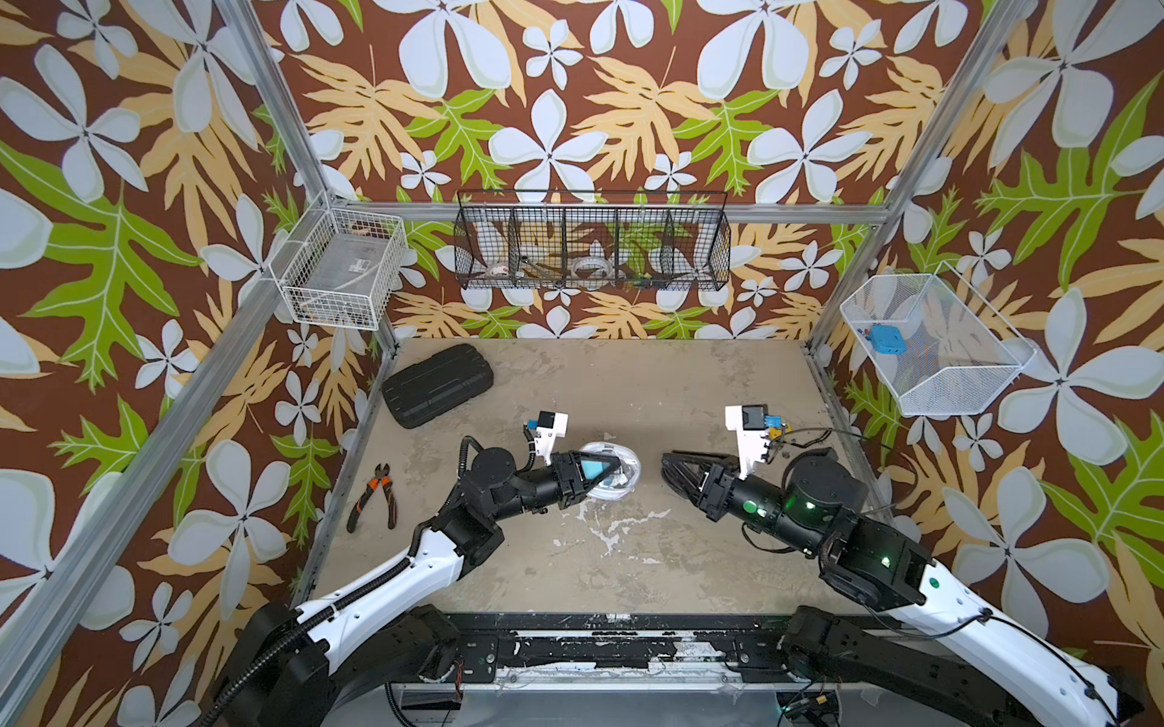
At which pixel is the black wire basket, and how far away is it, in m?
(658, 241), 0.992 m
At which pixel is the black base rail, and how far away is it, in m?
(754, 647), 0.768 m
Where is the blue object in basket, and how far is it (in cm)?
(889, 339), 87.0 cm
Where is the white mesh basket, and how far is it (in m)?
(941, 349), 0.831 m
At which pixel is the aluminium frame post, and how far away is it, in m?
(325, 190), 0.905 m
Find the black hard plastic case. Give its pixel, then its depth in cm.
(411, 395), 104.3 cm
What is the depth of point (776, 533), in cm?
51.6
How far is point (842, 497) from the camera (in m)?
0.437
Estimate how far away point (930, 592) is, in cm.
44.6
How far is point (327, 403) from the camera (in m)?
0.978
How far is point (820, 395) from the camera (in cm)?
114.7
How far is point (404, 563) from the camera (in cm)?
51.9
